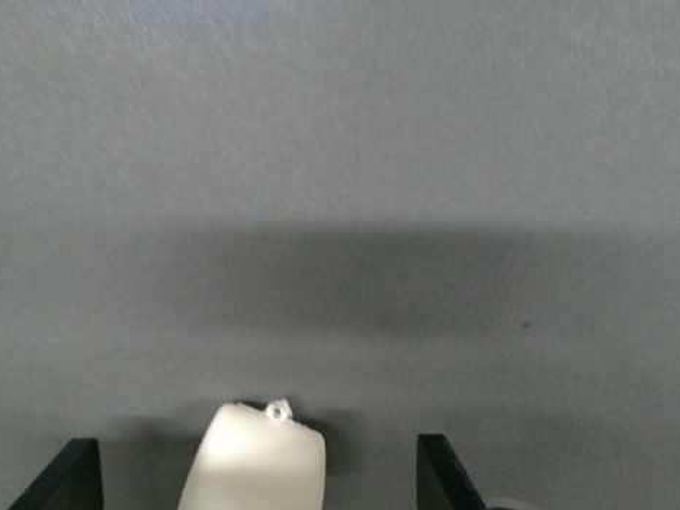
> Can you tell me whether pixel <22, 400> or the bun at <246, 506> is closer to the camera? Format: JSON
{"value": "bun at <246, 506>"}
> Could you estimate how far the grey table at <292, 125> is from the camera (centimeters)? Format: JSON
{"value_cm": 15.2}
> In this picture, how far from the camera is pixel <289, 487> (centimeters)? Format: JSON
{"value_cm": 14.3}
> Quick one: depth of pixel <83, 377> (centimeters)? Format: JSON
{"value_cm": 16.1}
> What's the z-distance of pixel <179, 279> from the camera (centimeters)? Format: JSON
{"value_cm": 15.8}
> Let me know whether pixel <438, 90> is farther from the camera than 30 centimetres. Format: JSON
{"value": false}
